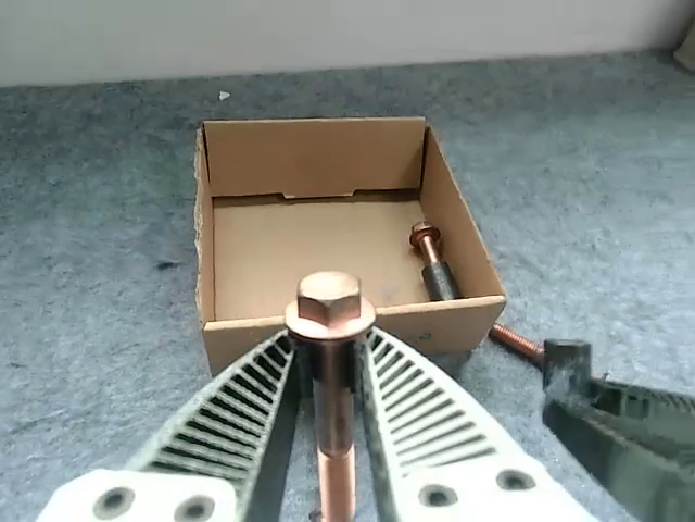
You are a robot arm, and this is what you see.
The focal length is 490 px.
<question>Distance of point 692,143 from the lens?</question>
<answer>44.6 cm</answer>
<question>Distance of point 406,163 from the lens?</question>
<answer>34.6 cm</answer>
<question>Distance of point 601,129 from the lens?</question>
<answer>44.3 cm</answer>
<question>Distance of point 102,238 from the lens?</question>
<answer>31.4 cm</answer>
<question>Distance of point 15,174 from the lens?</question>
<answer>34.0 cm</answer>
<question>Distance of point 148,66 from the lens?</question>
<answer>41.7 cm</answer>
